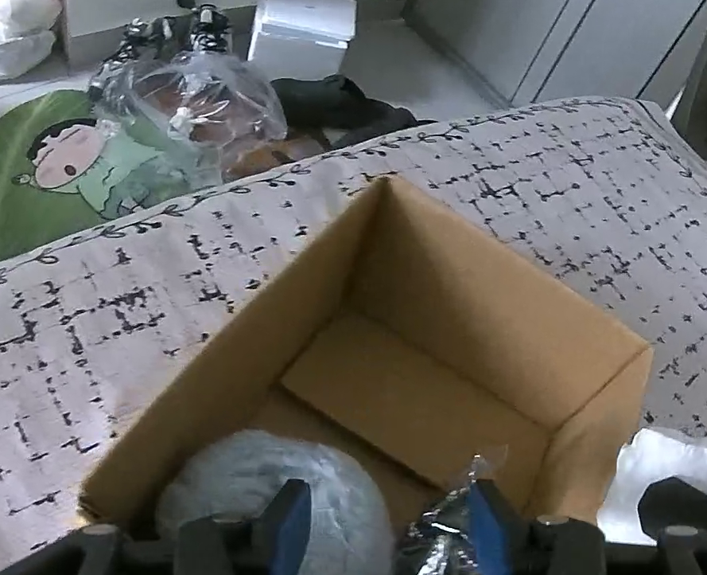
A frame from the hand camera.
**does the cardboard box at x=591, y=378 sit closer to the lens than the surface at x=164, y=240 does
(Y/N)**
Y

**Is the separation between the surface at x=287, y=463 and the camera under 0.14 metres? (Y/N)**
N

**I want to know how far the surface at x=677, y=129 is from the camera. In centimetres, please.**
Estimated at 64.7 centimetres.

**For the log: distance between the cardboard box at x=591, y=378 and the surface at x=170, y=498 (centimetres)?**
~19.9 centimetres

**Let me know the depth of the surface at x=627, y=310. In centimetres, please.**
Depth: 39.1 centimetres.

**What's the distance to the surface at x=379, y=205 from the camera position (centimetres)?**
The camera is 28.1 centimetres from the surface at x=379, y=205.

